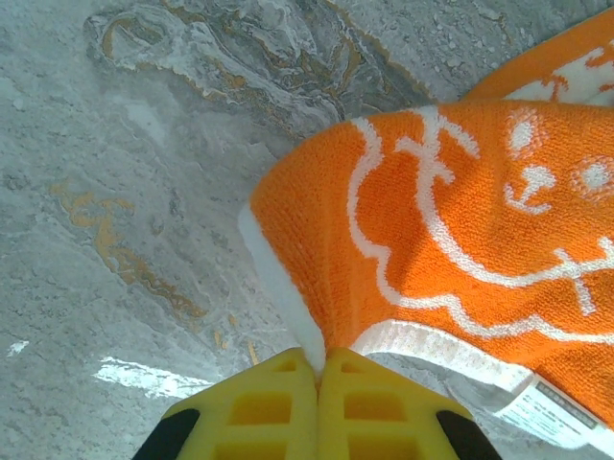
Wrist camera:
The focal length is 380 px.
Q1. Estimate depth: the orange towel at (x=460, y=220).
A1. around 0.136 m

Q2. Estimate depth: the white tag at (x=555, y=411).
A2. around 0.167 m

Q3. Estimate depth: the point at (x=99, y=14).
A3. around 0.129 m

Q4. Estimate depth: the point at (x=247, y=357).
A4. around 0.155 m

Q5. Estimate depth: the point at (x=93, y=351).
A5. around 0.139 m

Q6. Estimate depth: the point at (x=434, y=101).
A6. around 0.167 m

